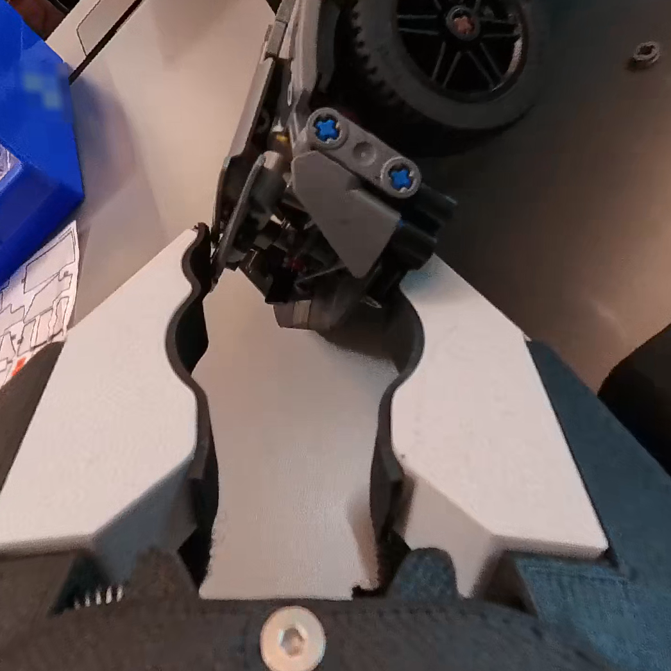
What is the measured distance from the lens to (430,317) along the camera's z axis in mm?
99

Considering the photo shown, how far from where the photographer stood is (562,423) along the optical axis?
8.1 cm

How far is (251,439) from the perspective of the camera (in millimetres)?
200

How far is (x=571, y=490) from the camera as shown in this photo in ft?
0.24

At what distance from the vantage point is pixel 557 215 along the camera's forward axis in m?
0.17

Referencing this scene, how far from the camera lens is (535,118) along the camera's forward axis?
0.600ft

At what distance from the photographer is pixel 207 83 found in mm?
316

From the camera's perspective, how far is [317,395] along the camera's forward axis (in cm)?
19.2

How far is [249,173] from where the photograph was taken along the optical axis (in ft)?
0.37

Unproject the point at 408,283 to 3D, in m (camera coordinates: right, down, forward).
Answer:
(0.015, -0.012, 0.108)

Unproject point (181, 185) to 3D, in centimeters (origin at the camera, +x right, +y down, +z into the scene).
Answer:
(-9.1, -9.0, 28.8)

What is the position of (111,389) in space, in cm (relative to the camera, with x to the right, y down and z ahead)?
(-3.6, 0.8, 8.1)
